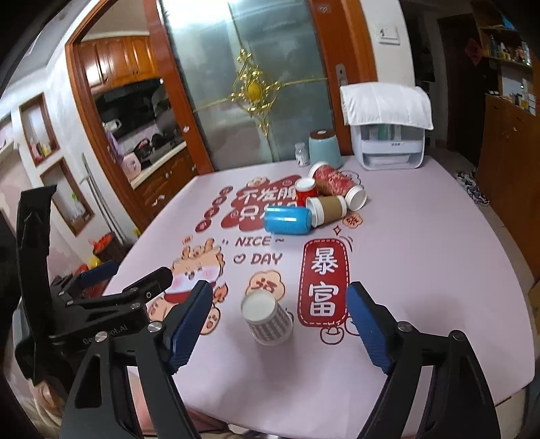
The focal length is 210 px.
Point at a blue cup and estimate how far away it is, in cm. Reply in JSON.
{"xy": [282, 220], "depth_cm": 47.5}
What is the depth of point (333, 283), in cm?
37.7
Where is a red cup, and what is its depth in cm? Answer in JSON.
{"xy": [304, 186], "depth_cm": 51.6}
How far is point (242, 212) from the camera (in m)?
0.626
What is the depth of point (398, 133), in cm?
54.6
